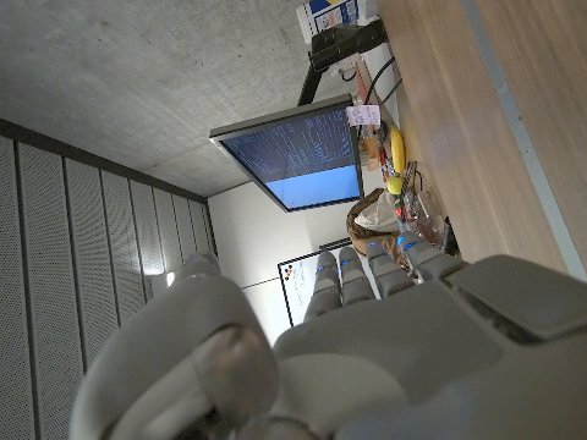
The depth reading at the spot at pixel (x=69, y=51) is 109.7 cm.
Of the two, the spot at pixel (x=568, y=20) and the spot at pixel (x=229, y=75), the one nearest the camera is the spot at pixel (x=568, y=20).
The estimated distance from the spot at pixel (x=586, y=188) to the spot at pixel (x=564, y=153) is 2.7 cm.
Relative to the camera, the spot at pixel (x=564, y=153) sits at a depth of 18.6 cm.
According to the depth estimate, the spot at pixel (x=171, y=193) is 217.0 cm from the camera.
